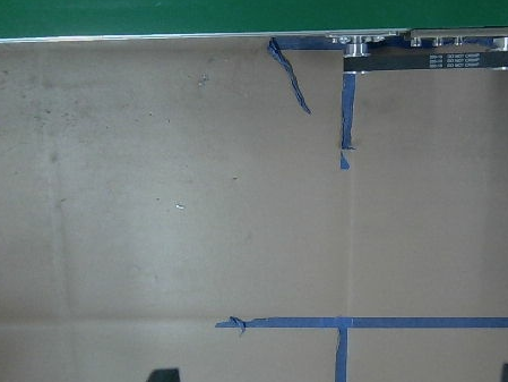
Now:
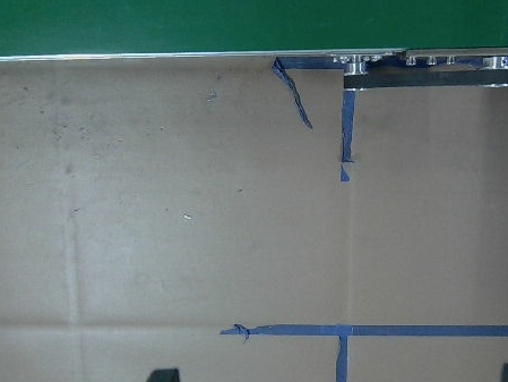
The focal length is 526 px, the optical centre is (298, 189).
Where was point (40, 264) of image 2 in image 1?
[26, 256]
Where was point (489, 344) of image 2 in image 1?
[494, 336]
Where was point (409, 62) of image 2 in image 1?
[413, 43]
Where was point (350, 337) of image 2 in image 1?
[350, 329]
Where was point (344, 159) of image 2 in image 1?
[344, 145]
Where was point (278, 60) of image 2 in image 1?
[274, 41]
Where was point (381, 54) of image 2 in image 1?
[384, 35]
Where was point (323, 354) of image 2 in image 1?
[322, 346]
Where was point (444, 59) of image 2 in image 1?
[451, 40]
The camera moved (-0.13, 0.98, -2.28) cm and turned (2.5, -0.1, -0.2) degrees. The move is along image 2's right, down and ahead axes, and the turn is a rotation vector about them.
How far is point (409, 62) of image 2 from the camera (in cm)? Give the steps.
In image 1: (413, 43)
Lens distortion: small
Without the rotation = (413, 43) rotated by (-2.5, 0.1, 0.2) degrees = (413, 68)
Parallax in y = 68 - 62 = 6 px, too small to triangulate
Depth by eye ≈ 38.4 cm
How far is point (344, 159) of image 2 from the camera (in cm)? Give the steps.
In image 1: (344, 145)
Lens distortion: small
Without the rotation = (344, 145) rotated by (-2.5, 0.1, 0.2) degrees = (345, 168)
Parallax in y = 168 - 159 = 9 px, too small to triangulate
Depth by eye ≈ 46.3 cm
